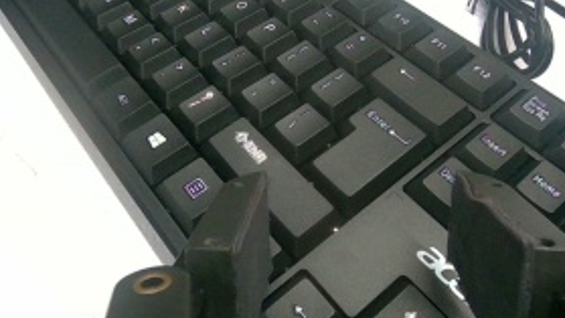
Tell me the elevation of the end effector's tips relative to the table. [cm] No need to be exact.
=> 3
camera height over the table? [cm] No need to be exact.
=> 13
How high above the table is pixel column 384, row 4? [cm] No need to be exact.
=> 2
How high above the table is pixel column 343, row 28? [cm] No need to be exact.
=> 2
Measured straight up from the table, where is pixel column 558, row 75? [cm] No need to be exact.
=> 0
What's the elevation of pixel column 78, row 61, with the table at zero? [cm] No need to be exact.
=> 2
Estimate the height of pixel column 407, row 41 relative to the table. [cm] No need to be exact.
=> 2
